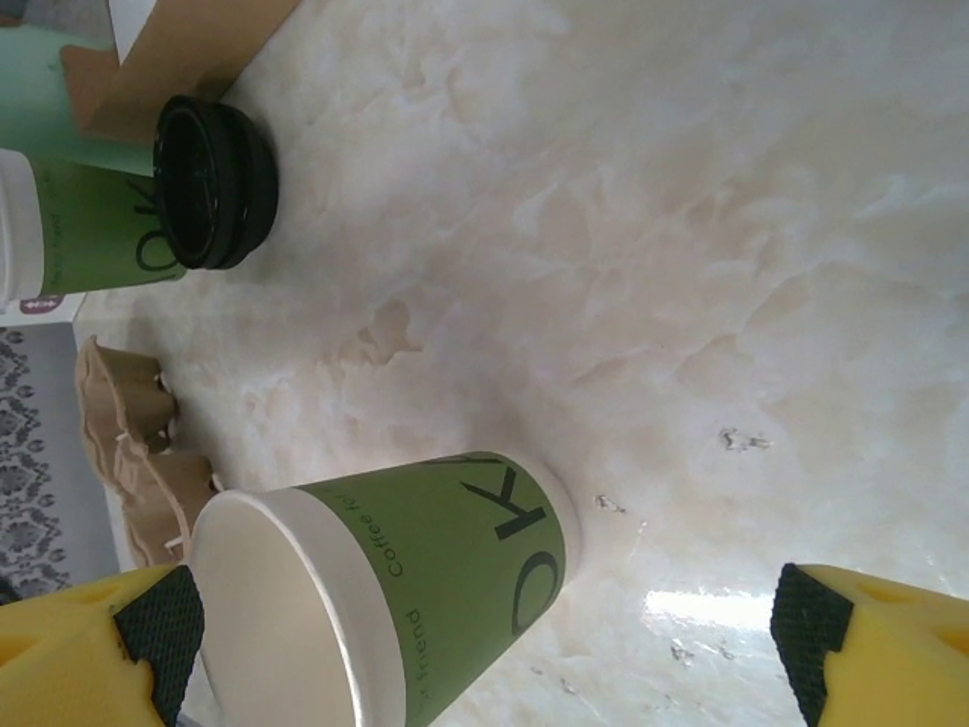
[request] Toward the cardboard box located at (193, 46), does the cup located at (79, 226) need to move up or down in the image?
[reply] up
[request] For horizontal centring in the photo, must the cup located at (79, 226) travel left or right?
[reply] right
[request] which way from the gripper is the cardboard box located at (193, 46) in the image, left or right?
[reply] left
